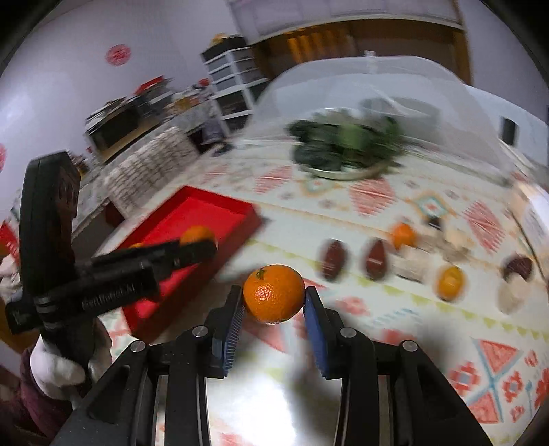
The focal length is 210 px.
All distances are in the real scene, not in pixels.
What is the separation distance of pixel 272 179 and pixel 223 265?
7.75 inches

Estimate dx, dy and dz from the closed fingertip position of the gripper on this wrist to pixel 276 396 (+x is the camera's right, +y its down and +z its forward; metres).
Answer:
(0.004, 0.101, 0.015)

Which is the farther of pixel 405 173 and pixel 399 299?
pixel 405 173

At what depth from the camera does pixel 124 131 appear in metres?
1.010

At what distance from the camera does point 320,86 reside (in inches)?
17.07

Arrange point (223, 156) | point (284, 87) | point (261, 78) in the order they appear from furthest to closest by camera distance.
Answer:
point (261, 78), point (223, 156), point (284, 87)

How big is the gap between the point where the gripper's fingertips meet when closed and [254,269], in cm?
12.3

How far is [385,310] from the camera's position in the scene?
6.59 inches

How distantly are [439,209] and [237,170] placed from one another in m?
0.408

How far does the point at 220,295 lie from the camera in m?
0.237

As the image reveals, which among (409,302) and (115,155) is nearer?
(409,302)

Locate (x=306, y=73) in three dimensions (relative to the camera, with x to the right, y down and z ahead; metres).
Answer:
(0.091, -0.426, 0.421)

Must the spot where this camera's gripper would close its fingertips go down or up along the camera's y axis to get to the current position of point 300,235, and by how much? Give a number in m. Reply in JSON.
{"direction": "up", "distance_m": 0.039}

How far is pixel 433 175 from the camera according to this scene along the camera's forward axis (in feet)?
0.873

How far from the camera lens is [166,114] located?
1290mm

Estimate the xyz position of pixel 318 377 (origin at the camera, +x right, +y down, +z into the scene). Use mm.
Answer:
(40, 119, 146)

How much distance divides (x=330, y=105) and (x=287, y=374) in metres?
0.581

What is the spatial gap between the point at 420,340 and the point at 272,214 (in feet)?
0.823

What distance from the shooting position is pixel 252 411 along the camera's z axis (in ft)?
0.449

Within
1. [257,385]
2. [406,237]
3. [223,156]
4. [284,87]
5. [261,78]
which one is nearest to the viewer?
[257,385]

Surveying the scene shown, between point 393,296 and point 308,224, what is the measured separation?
0.143 m

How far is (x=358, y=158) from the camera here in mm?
296

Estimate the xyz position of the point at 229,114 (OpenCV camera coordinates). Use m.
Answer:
(-0.329, -0.969, 1.443)

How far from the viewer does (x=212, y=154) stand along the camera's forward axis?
0.607 meters

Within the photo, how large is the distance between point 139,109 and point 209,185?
1236 millimetres

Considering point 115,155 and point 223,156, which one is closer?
point 223,156

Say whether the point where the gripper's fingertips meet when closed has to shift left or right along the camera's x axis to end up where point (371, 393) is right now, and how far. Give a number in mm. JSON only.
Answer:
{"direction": "right", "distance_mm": 29}
